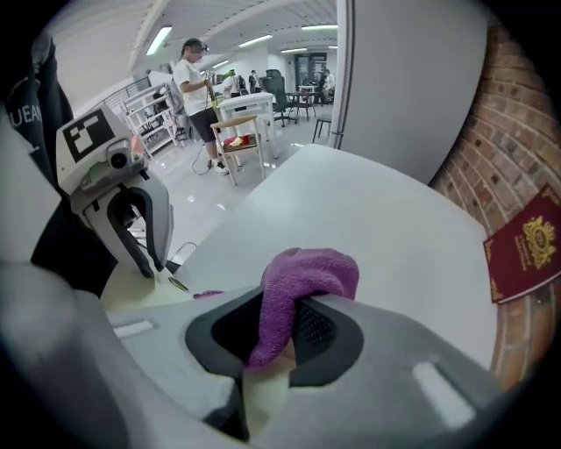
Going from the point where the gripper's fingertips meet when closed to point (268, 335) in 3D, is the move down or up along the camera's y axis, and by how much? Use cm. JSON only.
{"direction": "down", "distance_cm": 3.3}

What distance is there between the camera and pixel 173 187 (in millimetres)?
1595

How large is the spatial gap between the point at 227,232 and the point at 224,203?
1175 millimetres

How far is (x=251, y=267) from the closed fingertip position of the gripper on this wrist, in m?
0.065

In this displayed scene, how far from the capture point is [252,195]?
0.805 feet

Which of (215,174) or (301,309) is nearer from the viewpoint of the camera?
(301,309)

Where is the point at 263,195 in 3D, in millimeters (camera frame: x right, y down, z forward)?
(-24, -44, 241)

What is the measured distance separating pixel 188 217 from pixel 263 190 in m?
1.318

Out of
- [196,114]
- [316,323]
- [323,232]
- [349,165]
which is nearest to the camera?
[316,323]

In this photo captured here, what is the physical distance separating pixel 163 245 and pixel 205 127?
66.22 inches

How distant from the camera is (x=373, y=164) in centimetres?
27.5

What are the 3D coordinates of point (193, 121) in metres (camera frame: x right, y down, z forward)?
(-0.934, -1.109, 1.135)

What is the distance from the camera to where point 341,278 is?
9.9 cm

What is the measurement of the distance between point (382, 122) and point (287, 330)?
0.714 m

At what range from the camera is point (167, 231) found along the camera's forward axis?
0.366 ft

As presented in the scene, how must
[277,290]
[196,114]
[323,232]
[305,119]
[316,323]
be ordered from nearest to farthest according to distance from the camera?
[316,323]
[277,290]
[323,232]
[196,114]
[305,119]

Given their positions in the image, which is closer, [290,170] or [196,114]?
[290,170]

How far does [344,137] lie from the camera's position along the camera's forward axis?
1.747ft

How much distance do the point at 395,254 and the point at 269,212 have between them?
0.672 feet

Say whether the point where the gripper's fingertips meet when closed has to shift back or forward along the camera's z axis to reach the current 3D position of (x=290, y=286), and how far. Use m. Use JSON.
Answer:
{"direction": "back", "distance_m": 0.023}

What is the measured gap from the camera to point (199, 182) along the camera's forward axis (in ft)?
5.067

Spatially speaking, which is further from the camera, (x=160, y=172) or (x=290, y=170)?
(x=160, y=172)

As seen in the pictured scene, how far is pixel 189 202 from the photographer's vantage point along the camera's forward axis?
1.352 meters

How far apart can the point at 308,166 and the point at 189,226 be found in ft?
4.169

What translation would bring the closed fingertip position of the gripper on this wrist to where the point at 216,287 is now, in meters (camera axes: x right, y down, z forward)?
(-0.071, 0.034, 0.046)

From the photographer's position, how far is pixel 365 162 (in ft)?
0.918

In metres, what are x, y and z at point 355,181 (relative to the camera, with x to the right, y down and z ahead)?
(0.162, -0.080, 0.243)
